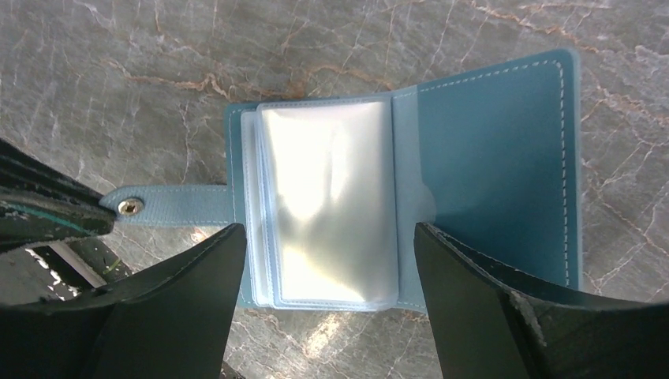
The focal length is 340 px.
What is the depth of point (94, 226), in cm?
14.1
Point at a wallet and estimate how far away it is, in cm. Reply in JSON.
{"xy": [446, 151], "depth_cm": 13.3}
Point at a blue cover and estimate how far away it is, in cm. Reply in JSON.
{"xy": [486, 121], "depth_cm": 12.1}
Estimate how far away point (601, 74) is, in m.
0.147
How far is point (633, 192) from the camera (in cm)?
14.9
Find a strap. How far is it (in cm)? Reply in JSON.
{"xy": [173, 205], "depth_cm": 16.0}
